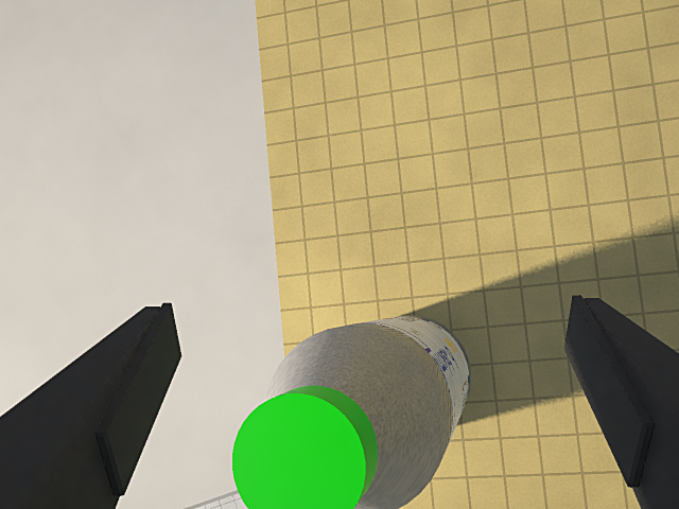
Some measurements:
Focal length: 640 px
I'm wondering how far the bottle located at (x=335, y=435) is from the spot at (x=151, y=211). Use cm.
23.1
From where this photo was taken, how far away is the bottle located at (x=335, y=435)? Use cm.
13.5
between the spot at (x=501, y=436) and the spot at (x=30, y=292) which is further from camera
spot at (x=30, y=292)
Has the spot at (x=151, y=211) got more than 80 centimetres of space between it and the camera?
Nope.
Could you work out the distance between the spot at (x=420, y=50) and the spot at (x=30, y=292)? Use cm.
24.2
